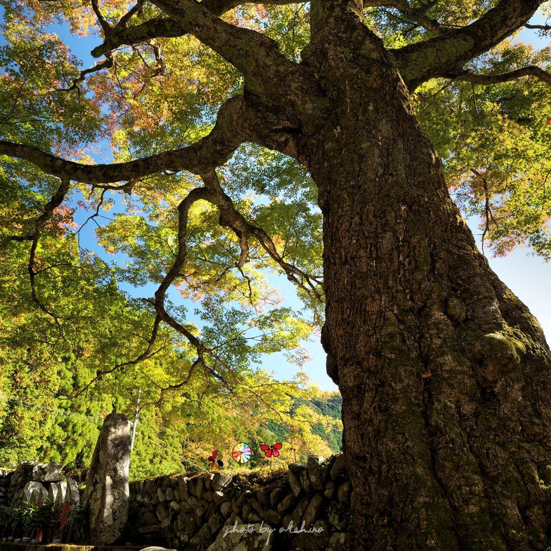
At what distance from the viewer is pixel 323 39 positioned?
2.84 meters

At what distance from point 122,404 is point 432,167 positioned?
12.5 m

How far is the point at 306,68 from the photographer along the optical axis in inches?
106

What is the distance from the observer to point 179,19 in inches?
120

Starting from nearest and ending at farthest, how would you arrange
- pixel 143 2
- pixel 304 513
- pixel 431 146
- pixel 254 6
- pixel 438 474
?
pixel 438 474 < pixel 431 146 < pixel 304 513 < pixel 143 2 < pixel 254 6

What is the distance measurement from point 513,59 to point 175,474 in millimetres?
7221

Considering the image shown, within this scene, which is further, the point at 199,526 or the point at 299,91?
the point at 199,526

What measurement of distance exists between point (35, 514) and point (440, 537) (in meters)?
6.00

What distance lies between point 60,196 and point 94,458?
3.57m

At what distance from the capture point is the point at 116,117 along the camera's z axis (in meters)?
7.54

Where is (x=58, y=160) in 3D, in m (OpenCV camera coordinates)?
(-2.46, -1.30, 4.16)

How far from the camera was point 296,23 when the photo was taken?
5.91m

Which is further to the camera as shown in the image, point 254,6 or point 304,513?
point 254,6

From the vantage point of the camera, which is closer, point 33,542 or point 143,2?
point 33,542

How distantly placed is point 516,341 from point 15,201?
720 cm

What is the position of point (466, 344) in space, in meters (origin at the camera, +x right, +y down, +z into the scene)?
(0.84, 0.30, 1.61)

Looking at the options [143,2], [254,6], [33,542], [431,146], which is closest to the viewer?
[431,146]

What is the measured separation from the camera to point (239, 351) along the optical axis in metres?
6.71

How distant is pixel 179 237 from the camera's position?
208 inches

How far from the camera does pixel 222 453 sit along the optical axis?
9.72m

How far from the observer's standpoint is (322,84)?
8.54 ft

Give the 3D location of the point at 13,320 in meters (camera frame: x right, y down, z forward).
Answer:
(-6.13, 1.05, 8.55)

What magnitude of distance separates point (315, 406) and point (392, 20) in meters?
8.55
